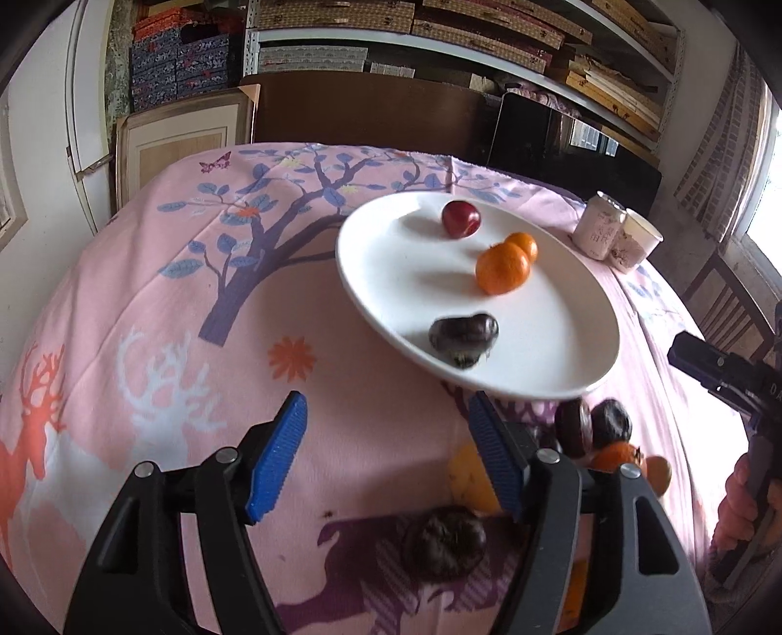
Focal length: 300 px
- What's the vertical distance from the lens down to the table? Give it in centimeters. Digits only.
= 16.0
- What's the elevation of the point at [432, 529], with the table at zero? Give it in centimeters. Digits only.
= 2.1
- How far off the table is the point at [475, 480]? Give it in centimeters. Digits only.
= 3.1
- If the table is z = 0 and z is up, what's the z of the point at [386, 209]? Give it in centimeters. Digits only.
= 2.5
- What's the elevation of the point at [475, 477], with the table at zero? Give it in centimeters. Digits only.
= 3.2
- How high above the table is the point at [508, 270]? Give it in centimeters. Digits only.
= 3.3
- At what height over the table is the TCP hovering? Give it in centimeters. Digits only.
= 4.0
